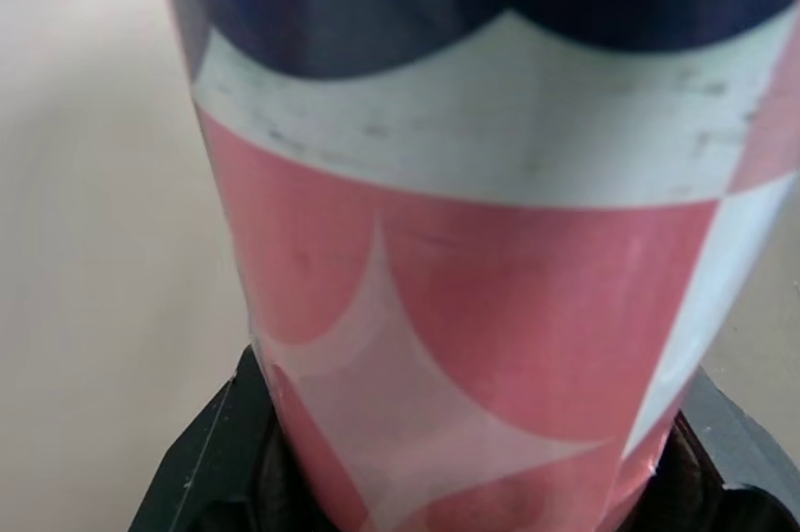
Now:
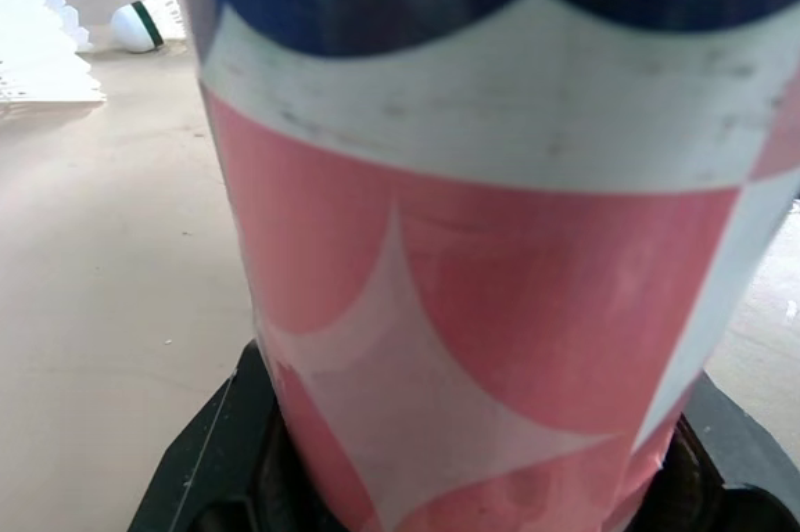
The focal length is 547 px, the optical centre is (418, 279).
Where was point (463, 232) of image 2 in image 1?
moved
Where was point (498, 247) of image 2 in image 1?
moved
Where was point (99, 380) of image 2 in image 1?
[119, 83]
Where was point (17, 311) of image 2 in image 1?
[51, 48]
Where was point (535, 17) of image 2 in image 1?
moved
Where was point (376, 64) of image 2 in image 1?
moved
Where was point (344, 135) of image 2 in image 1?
moved
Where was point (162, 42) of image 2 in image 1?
out of view
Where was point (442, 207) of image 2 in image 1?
moved
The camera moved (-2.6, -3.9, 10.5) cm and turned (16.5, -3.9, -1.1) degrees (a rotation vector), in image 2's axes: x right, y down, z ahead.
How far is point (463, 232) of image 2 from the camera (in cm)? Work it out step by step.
Match in image 1: it moved, so can't triangulate
Estimated depth ≈ 4.8 cm
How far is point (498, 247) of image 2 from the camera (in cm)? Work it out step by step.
Match in image 1: it moved, so can't triangulate
Estimated depth ≈ 4.8 cm
